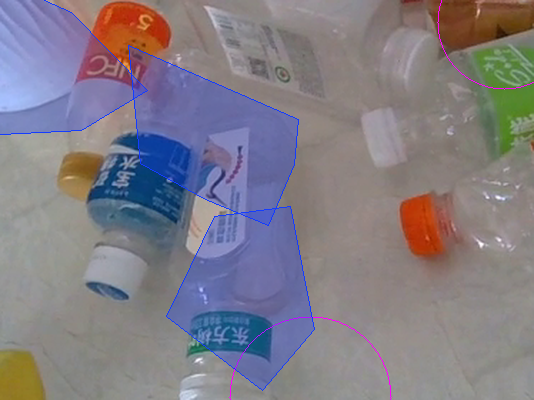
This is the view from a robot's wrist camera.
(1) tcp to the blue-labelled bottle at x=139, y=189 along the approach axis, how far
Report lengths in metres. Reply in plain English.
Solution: That'd be 0.204 m.
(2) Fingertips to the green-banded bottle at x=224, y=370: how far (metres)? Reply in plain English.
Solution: It measures 0.173 m.
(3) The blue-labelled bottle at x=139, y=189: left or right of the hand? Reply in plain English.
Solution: The answer is left.
